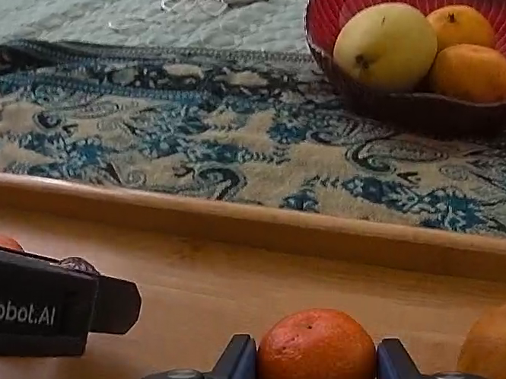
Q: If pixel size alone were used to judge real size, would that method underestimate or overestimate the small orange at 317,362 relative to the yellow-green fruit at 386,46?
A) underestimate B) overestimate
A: B)
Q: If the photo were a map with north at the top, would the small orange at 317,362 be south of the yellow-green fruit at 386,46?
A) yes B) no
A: A)
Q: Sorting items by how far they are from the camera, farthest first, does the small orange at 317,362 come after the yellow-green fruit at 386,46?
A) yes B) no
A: A)
